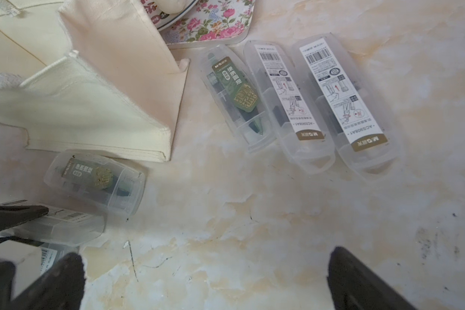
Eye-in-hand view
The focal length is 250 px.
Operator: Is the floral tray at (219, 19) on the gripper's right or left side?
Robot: I'd say right.
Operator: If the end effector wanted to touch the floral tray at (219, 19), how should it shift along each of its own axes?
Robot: Go 1.4 cm right, 5.3 cm up and 29.2 cm forward.
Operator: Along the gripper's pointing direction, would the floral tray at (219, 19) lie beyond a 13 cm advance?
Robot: Yes.
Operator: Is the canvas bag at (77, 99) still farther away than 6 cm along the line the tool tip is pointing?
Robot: Yes.
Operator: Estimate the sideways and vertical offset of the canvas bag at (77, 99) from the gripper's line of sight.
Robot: Adjust 11.4 cm left and 0.8 cm up.
